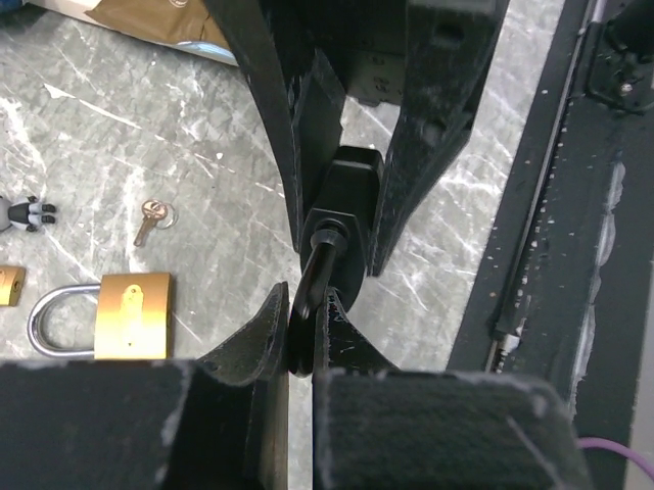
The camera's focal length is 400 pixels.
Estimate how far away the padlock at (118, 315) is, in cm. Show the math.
True span ≈ 10.2 cm
Edges: (30, 315), (169, 315)
Span in the image = 169 - 30 = 139 px
Depth = focal length * true span / span in the image = 400 * 10.2 / 139 = 29.4 cm
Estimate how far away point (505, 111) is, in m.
0.417
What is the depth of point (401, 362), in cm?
32.3
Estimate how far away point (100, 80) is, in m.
0.371
